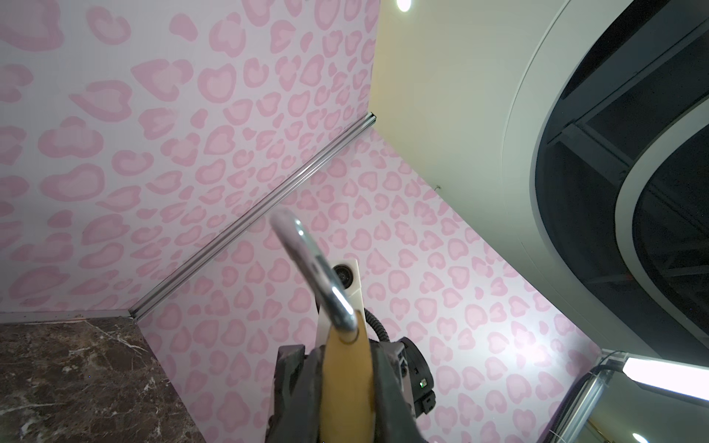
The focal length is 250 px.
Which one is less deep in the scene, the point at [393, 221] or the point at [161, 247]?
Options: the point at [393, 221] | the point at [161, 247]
the point at [161, 247]
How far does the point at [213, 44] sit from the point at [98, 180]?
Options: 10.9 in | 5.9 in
10.9 in
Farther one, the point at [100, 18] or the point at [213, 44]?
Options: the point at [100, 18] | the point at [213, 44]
the point at [213, 44]
